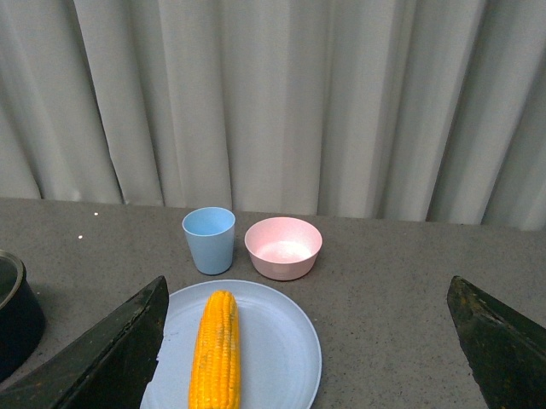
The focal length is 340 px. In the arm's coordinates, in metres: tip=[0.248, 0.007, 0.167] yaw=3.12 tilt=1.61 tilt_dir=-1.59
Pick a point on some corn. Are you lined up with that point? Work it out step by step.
Corn: at (215, 383)
Going straight down, the gripper lands: below the picture
Gap right in the picture: about -0.066 m
Gap up in the picture: about 0.119 m
Picture right, in the arm's axes = (cos(yaw), sin(yaw)) = (cos(3.12), sin(3.12)) = (-1.000, 0.022)
Picture up, in the arm's axes = (-sin(yaw), cos(yaw)) = (-0.022, -1.000)
Move = gap right * picture right + gap up * picture up = -0.066 * (-1.000, 0.022) + 0.119 * (-0.022, -1.000) = (0.063, -0.120) m
Target = tip + move = (0.248, 0.007) + (0.063, -0.120) = (0.311, -0.113) m
Distance to move = sqrt(0.063^2 + (-0.120)^2) = 0.136 m
Lined up (within 0.02 m)? 0.136 >= 0.02, so no
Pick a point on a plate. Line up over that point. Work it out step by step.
Plate: at (281, 358)
Going straight down, the gripper lands: below the picture
Gap right in the picture: about -0.005 m
Gap up in the picture: about 0.183 m
Picture right, in the arm's axes = (cos(yaw), sin(yaw)) = (cos(3.12), sin(3.12)) = (-1.000, 0.022)
Picture up, in the arm's axes = (-sin(yaw), cos(yaw)) = (-0.022, -1.000)
Move = gap right * picture right + gap up * picture up = -0.005 * (-1.000, 0.022) + 0.183 * (-0.022, -1.000) = (0.001, -0.183) m
Target = tip + move = (0.248, 0.007) + (0.001, -0.183) = (0.249, -0.176) m
Distance to move = sqrt(0.001^2 + (-0.183)^2) = 0.183 m
Already lined up (within 0.02 m)? 0.183 >= 0.02, so no
